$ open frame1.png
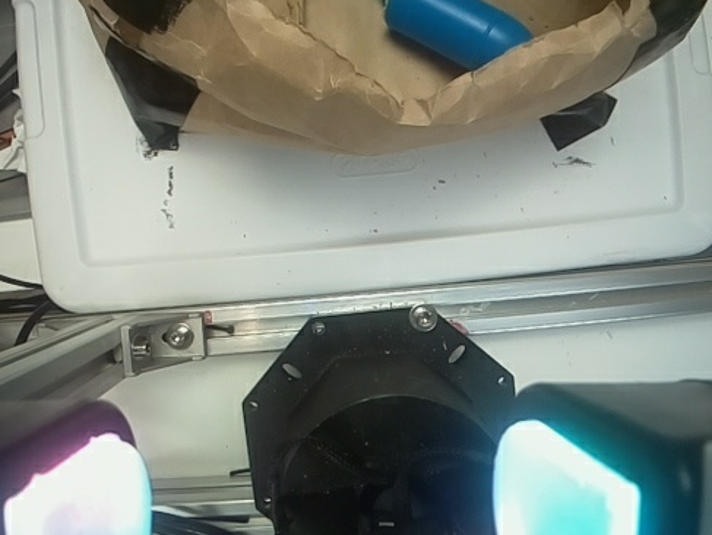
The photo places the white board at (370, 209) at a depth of 29 centimetres.
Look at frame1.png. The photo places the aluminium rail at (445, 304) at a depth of 29 centimetres.
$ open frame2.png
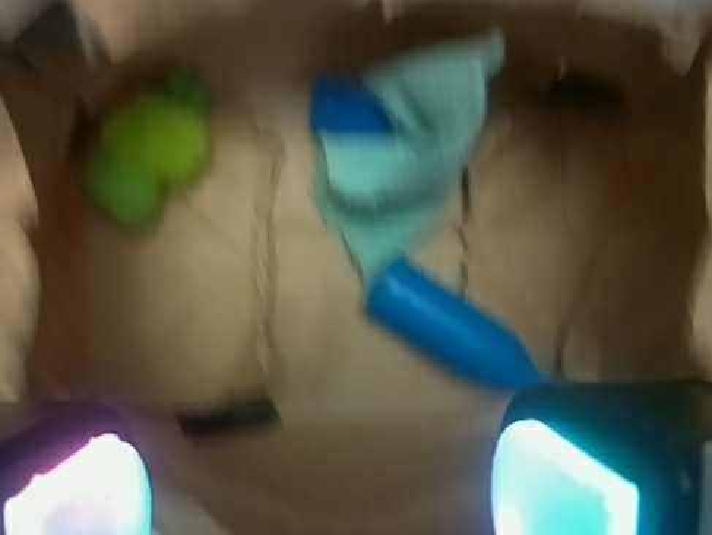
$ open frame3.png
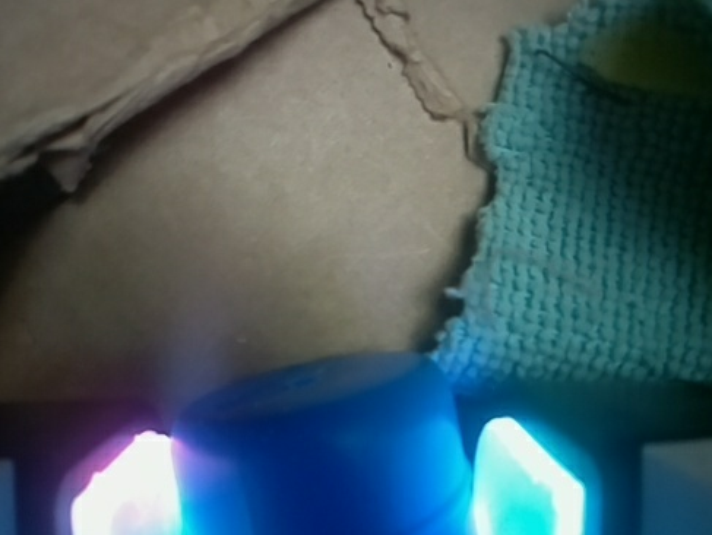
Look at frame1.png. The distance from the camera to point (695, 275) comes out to 31 centimetres.
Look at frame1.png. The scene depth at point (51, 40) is 27 centimetres.
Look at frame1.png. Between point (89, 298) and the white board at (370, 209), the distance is 18 centimetres.
